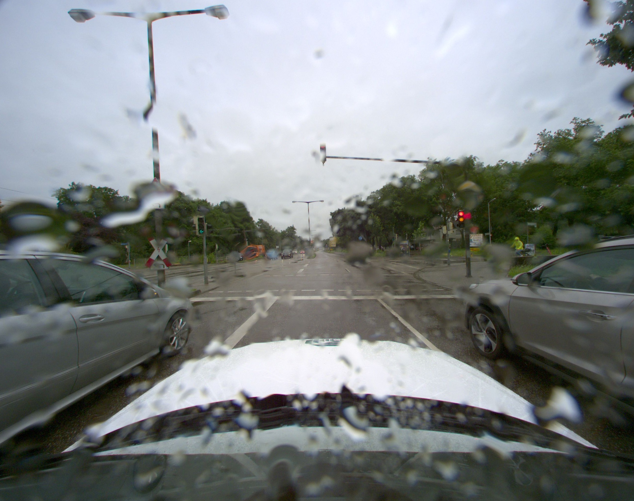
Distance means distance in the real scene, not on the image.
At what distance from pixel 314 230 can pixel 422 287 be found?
108 feet

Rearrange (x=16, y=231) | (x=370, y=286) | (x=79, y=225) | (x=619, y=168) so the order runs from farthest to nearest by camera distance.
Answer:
1. (x=16, y=231)
2. (x=79, y=225)
3. (x=619, y=168)
4. (x=370, y=286)

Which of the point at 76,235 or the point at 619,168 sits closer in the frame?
the point at 619,168

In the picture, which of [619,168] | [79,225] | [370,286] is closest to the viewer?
[370,286]

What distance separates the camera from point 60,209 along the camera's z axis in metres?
56.5

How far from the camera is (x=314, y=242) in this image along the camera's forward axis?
138ft

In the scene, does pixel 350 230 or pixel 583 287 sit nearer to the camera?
pixel 583 287

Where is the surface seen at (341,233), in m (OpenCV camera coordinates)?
(5.33, -4.04, 62.29)

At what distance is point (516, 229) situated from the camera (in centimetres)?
3348

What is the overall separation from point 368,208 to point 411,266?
28.7 metres

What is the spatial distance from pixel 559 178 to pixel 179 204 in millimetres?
56401

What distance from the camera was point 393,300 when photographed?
23.8 feet

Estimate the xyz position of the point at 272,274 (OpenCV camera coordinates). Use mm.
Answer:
(-2982, 1558, 14528)

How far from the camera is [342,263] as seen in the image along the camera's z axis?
23.6 m

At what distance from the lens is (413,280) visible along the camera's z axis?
11.5 meters

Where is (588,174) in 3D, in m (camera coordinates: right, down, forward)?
(38.48, -10.61, 34.23)

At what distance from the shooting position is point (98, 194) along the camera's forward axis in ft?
198

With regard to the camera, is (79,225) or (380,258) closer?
(380,258)

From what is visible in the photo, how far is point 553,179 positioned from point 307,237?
4398 cm

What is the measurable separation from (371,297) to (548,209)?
4861 cm

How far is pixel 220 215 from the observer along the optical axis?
72874mm

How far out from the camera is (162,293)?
322cm

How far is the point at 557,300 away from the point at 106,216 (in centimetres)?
8164
